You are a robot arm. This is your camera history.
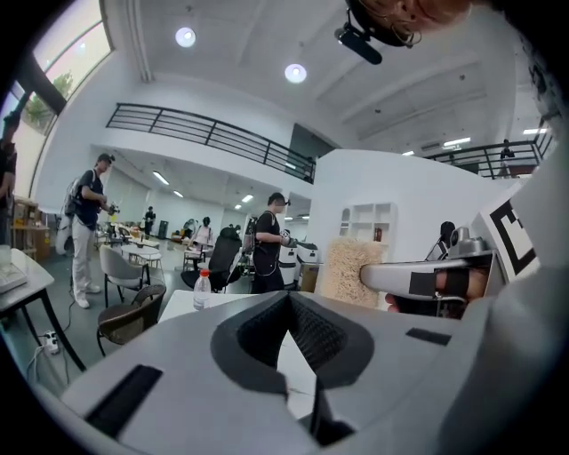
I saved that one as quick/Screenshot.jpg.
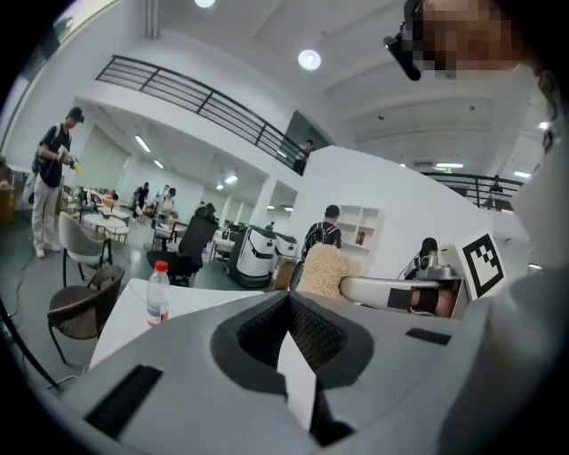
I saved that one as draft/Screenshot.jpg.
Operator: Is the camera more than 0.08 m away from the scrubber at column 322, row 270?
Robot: yes
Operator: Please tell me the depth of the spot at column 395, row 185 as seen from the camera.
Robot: 1.79 m
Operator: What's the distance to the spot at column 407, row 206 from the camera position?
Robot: 1.60 m
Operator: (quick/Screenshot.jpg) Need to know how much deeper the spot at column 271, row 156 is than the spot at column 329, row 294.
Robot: 3.26 m
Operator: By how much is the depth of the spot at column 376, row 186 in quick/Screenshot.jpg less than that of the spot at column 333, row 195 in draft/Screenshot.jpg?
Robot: 0.59 m
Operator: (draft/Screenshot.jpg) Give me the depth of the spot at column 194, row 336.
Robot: 0.04 m
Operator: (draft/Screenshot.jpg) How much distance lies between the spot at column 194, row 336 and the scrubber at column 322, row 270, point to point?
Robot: 0.13 m
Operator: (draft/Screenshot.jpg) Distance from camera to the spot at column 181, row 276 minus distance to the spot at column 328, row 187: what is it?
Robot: -1.51 m
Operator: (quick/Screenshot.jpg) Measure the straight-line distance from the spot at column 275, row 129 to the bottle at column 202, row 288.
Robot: 4.23 m
